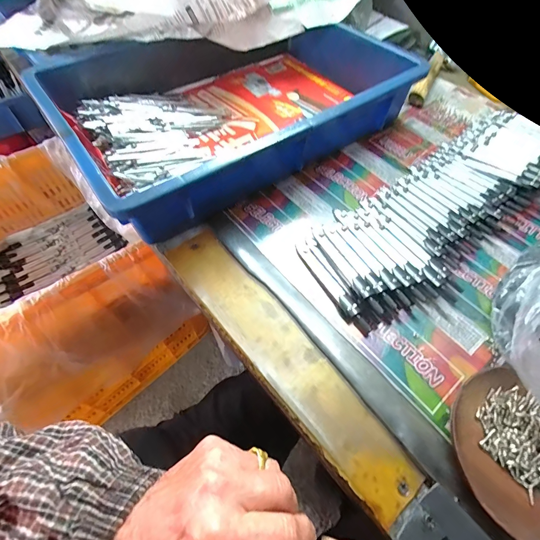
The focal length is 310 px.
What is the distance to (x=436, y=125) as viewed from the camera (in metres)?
0.46

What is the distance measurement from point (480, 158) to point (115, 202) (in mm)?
420

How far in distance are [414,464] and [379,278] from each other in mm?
148

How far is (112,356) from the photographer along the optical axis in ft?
1.97

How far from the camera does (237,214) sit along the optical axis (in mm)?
357

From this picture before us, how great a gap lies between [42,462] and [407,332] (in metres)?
0.29

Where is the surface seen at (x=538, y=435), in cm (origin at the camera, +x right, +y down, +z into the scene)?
(19.7, 12.1, 23.0)

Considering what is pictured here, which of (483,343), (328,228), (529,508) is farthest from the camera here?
(328,228)

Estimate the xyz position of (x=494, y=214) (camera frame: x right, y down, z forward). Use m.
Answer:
(0.242, -0.060, 0.338)

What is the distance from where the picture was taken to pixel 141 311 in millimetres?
587

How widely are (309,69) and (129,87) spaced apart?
296 millimetres

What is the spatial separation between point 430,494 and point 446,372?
9.3 centimetres

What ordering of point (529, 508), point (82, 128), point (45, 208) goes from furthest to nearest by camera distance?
point (45, 208) > point (82, 128) > point (529, 508)

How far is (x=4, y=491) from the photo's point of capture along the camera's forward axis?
187 millimetres

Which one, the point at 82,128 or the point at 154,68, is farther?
the point at 154,68

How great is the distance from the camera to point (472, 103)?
19.08 inches

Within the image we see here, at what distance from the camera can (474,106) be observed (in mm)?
481

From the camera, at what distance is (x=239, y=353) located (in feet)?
0.91

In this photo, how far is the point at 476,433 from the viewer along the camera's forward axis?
23.0cm

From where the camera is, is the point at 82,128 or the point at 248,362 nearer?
the point at 248,362

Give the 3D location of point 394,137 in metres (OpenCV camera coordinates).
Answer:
(0.175, -0.186, 0.440)

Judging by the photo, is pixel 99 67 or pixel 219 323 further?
pixel 99 67

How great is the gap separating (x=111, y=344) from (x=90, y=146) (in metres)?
0.36
